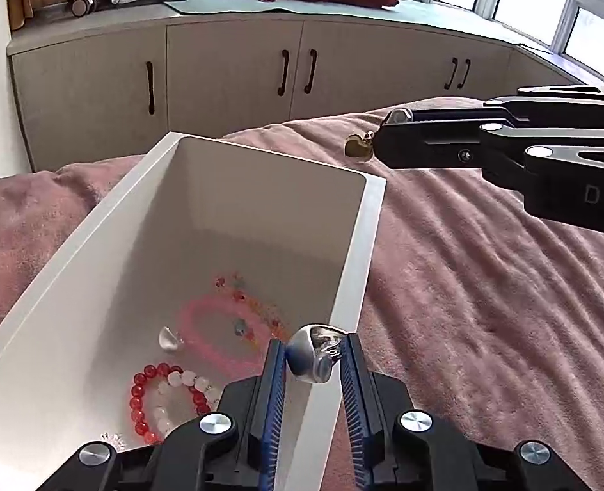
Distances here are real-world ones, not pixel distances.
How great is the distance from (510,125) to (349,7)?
1161 mm

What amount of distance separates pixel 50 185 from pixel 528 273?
0.54m

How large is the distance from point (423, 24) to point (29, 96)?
1128 millimetres

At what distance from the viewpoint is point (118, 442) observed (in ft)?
0.72

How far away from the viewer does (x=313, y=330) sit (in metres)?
0.12

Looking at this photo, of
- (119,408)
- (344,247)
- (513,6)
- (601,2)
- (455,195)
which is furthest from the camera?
(513,6)

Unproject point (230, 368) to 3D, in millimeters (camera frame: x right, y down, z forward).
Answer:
(-52, 89, 272)

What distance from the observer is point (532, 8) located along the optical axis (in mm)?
1697

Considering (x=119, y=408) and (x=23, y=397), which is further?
(x=119, y=408)

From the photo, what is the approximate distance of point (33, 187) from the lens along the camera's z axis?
370 mm

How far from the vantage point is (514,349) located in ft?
0.99

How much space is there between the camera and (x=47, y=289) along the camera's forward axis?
0.19 metres

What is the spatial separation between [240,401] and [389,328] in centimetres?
23.8

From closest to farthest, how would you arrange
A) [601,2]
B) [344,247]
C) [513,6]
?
[344,247] → [601,2] → [513,6]

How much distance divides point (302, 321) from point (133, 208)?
6.19 inches

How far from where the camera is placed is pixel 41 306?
0.18 meters

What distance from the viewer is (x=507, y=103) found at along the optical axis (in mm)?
138

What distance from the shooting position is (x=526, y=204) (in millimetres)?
102

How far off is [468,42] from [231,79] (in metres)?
0.91

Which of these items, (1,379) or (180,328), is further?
(180,328)

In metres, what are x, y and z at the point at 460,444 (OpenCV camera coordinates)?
(0.033, 0.042, 0.071)

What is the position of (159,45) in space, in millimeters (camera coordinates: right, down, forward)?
(-317, -446, 754)

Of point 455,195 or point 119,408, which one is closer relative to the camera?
point 119,408
